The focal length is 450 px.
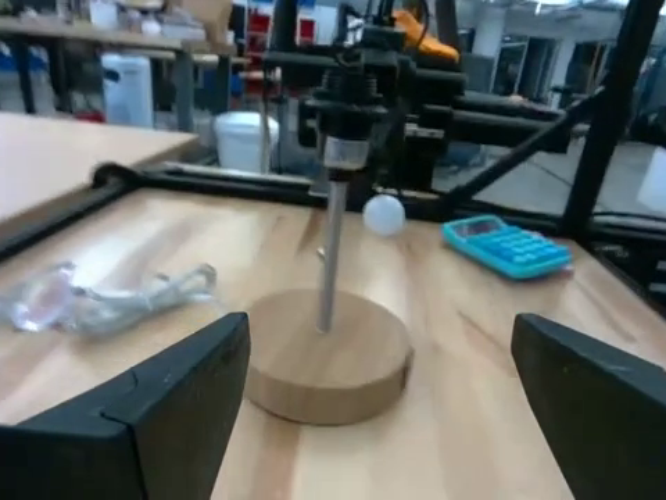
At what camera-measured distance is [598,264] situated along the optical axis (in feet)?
2.097

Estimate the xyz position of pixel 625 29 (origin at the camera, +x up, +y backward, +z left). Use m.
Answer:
(0.309, -0.618, -0.410)

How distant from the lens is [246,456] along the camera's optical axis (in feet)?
0.922

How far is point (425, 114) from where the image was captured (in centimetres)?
55.7

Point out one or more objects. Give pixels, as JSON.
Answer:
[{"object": "lightbulb", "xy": [383, 213]}]

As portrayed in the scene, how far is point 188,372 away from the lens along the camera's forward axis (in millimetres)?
74

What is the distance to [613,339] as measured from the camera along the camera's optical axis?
45.2 cm

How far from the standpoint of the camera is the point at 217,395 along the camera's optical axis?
86 millimetres

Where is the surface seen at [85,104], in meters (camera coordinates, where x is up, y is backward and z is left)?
(1.011, -3.154, 1.726)

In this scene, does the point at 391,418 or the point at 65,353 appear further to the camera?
the point at 65,353

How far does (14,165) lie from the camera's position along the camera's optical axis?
77.6cm

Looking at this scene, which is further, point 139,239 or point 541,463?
point 139,239

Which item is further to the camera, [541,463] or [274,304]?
[274,304]

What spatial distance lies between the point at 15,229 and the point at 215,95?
252.7 cm

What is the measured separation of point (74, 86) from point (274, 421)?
3543 millimetres

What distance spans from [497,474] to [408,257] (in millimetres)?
335

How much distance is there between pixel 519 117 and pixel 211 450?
1.117 m

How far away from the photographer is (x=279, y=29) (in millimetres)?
1029
